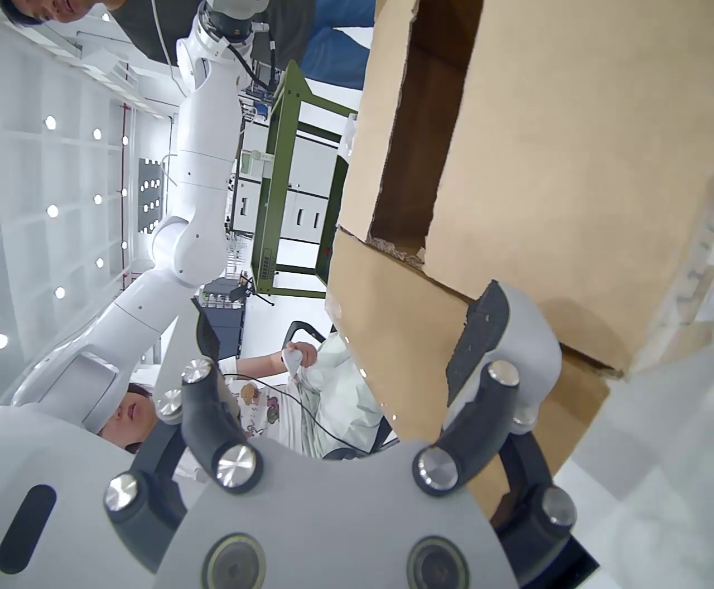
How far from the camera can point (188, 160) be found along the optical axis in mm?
392

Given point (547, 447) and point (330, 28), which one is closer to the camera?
point (547, 447)

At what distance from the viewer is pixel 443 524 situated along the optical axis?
47 mm

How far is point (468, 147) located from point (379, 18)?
0.23m

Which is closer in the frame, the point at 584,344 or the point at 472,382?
the point at 472,382

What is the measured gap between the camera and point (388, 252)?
0.789 feet

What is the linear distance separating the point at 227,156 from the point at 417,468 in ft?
1.57

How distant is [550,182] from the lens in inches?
4.35

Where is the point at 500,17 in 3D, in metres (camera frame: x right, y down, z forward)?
(0.086, -0.149, 0.132)

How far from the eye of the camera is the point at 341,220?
13.07 inches

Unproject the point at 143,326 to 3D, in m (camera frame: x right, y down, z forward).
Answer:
(-0.310, 0.066, 0.396)

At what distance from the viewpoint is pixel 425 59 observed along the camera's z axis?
0.891ft

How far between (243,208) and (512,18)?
5.976ft

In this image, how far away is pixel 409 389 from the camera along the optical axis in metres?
0.19

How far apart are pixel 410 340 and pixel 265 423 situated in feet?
2.34

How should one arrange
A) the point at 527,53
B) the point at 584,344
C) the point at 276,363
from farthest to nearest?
the point at 276,363 > the point at 527,53 > the point at 584,344

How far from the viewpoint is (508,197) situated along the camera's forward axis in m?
0.13

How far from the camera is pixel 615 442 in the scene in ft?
0.64

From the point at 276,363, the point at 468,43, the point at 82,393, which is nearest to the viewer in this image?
the point at 468,43

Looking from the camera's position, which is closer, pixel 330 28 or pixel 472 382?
pixel 472 382

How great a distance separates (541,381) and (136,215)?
7633 mm

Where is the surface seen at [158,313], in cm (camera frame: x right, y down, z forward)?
(-29.5, 4.7, 40.7)
